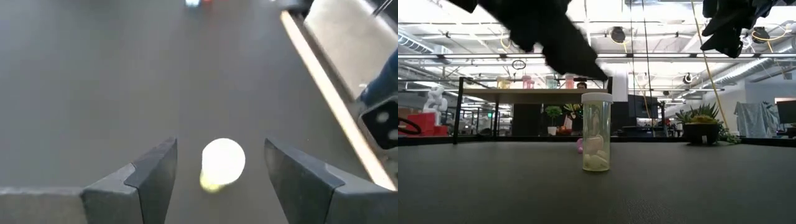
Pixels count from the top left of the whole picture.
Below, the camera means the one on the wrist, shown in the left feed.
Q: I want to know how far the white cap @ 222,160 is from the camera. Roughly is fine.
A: Approximately 13 cm
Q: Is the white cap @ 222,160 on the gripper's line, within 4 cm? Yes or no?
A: Yes
